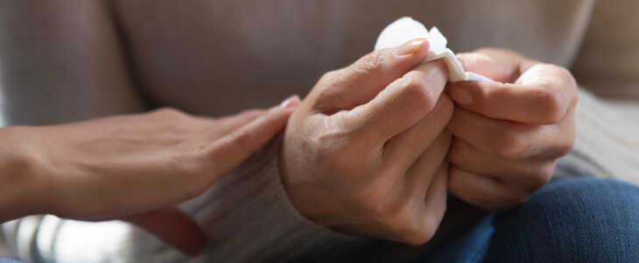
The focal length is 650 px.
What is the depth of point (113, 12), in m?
0.54
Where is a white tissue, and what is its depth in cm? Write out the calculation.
Pixel: (433, 39)
Opposite edges: (388, 25), (491, 81)
Apparent size = √((491 − 388)² + (81 − 25)²) = 117 px
Physical size ≈ 7.0 cm
Distance = focal length × physical size / apparent size = 650 × 7.0 / 117 = 38.9 cm
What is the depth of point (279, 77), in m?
0.56
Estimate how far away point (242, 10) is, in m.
0.52
